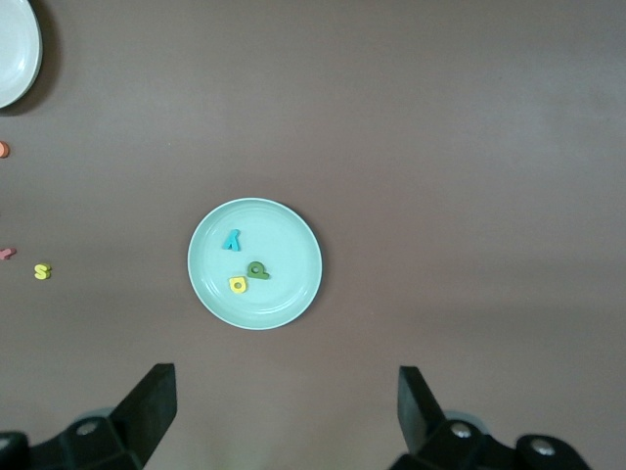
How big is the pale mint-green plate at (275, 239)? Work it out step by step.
Actual span ≈ 19.8 cm
Opposite edges: (188, 263), (321, 263)
Span in pixels = 321 − 188 = 133 px
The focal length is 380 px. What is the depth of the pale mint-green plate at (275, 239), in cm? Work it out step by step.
Distance from the camera = focal length × actual span / span in pixels = 380 × 19.8 / 133 = 56.6 cm
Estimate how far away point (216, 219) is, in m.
0.557
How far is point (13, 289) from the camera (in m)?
0.615
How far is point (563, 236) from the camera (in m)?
0.540
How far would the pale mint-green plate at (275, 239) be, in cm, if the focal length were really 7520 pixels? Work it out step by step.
Distance from the camera = focal length × actual span / span in pixels = 7520 × 19.8 / 133 = 1119.5 cm
